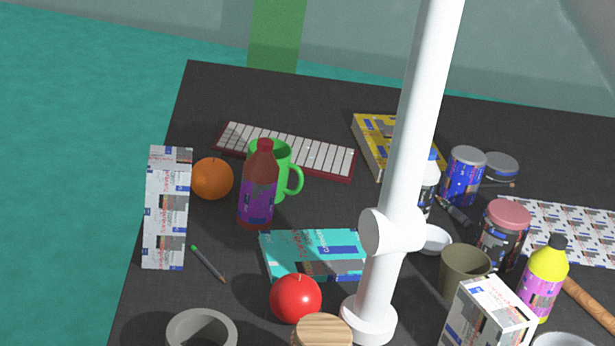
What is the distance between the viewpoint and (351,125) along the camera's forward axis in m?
1.767

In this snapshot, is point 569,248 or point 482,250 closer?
point 482,250

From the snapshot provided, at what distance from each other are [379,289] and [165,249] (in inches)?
14.04

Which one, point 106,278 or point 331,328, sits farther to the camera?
point 106,278

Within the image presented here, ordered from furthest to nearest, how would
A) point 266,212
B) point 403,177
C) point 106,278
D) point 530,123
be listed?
point 106,278, point 530,123, point 266,212, point 403,177

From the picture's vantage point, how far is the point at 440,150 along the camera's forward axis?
68.59 inches

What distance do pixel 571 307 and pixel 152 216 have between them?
0.749 metres

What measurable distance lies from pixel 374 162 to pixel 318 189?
0.153 meters

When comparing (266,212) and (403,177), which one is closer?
(403,177)

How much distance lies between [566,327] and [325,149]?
619 mm

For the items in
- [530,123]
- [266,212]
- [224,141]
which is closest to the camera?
[266,212]

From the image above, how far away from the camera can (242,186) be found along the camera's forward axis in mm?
1342

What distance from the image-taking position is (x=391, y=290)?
114.1 cm

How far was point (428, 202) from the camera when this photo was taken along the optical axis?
4.801 feet

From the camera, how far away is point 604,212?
1624 mm

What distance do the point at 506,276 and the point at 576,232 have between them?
25.8 centimetres

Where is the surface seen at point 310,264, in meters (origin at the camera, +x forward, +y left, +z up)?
(1.292, -0.005, -0.158)

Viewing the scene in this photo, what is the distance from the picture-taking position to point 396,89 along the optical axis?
6.520ft

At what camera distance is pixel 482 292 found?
108.5 centimetres

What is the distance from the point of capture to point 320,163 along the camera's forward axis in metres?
1.578

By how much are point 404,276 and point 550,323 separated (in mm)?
259

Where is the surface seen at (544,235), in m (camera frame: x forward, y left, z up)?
(1.513, -0.479, -0.125)

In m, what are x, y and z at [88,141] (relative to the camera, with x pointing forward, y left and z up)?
(2.860, 0.837, 0.119)
